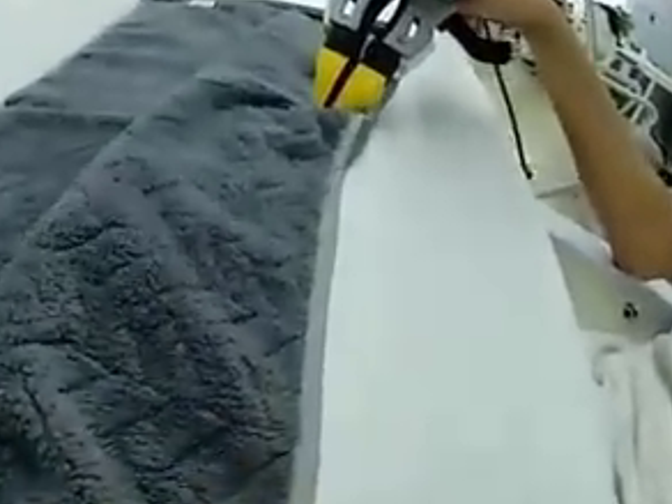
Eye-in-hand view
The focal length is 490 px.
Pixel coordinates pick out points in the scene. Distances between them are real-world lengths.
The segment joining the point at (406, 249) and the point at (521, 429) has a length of 10.0 cm.
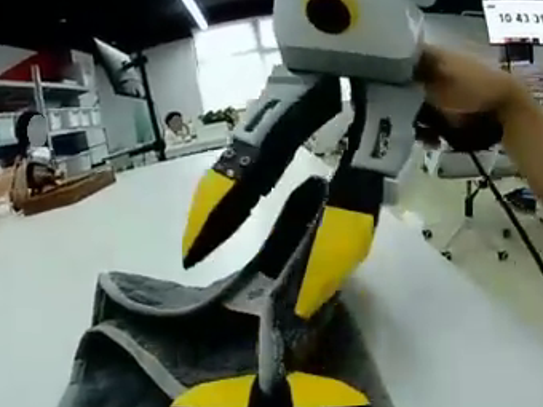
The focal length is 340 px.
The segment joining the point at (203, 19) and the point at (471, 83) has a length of 543.7 cm.
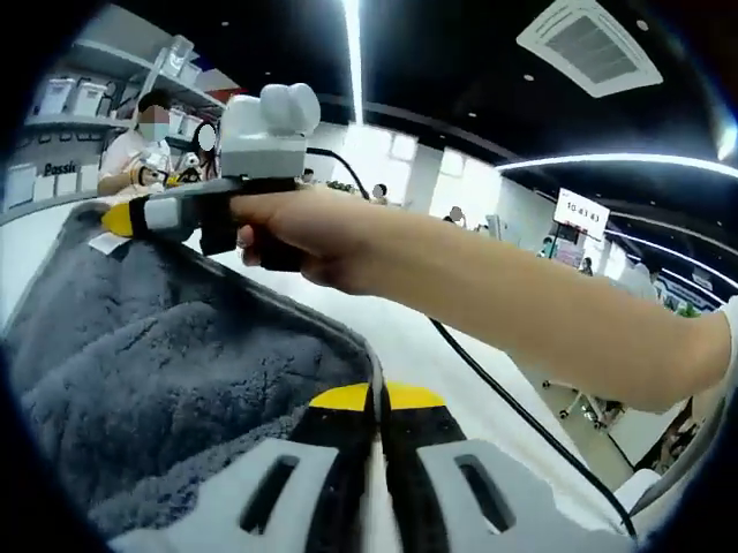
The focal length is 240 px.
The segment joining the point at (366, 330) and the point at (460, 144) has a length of 562.7 cm.
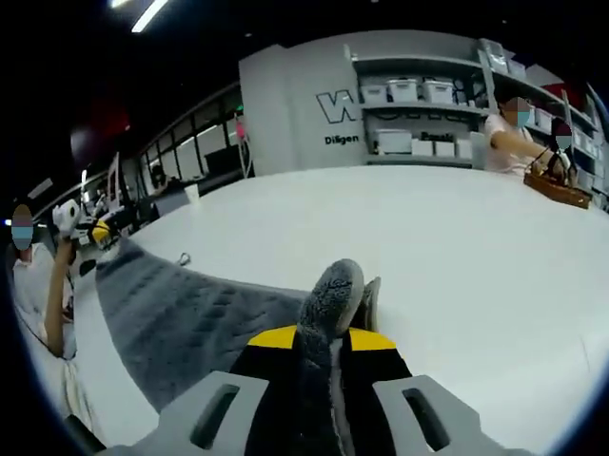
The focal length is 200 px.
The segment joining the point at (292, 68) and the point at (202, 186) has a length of 208.7 cm.
